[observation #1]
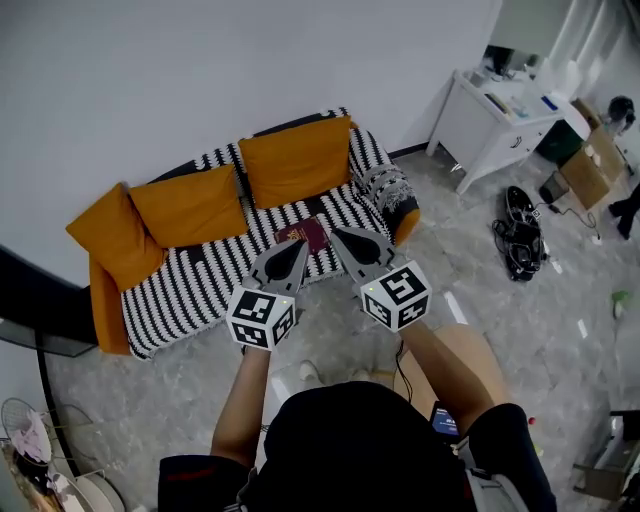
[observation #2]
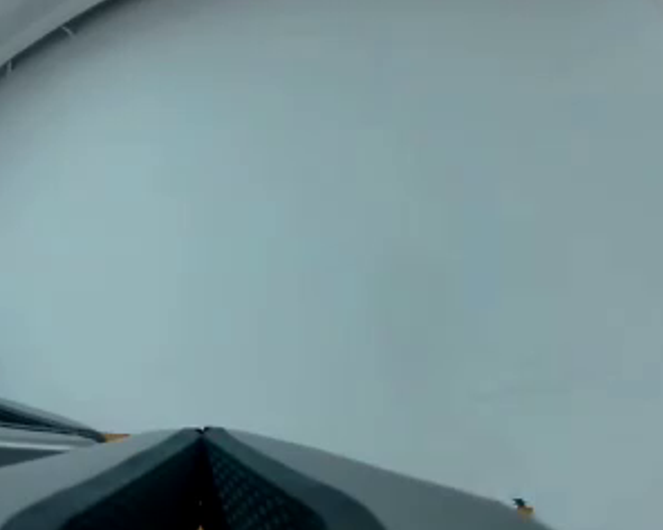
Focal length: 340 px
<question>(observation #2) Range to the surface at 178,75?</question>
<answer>44.2 inches</answer>
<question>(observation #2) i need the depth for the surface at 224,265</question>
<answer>39.2 inches</answer>
